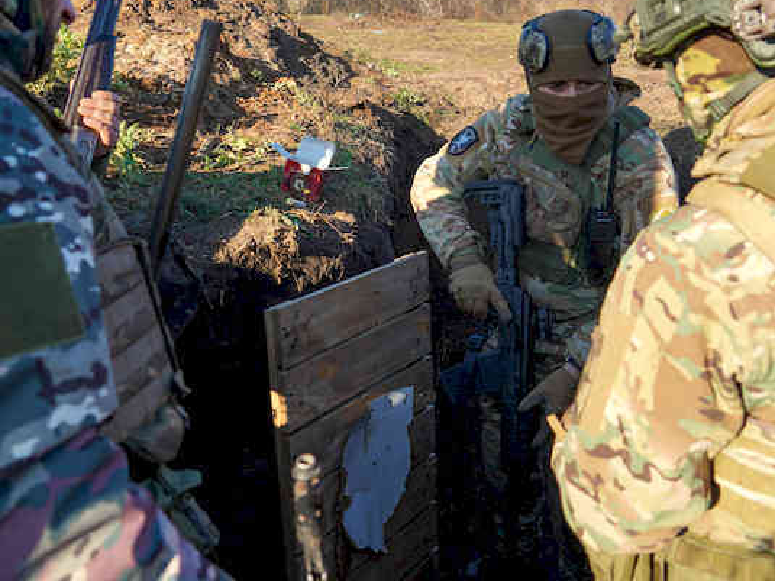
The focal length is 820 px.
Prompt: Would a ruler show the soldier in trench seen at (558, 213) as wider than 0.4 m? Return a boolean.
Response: true

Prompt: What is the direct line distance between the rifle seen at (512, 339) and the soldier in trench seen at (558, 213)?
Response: It comes to 0.27 m.

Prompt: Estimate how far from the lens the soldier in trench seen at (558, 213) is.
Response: 1.68 m or so.

